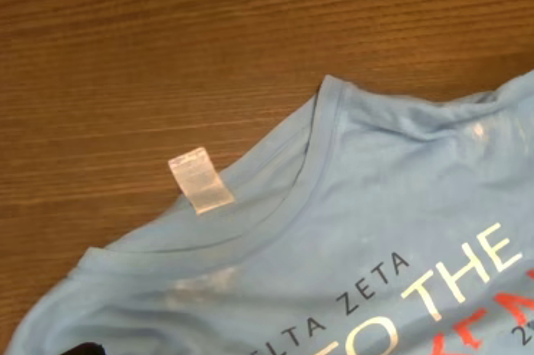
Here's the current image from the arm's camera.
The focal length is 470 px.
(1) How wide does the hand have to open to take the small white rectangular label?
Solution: 2.7 cm
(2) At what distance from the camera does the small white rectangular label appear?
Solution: 32.4 cm
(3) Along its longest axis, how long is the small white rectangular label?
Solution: 4.4 cm
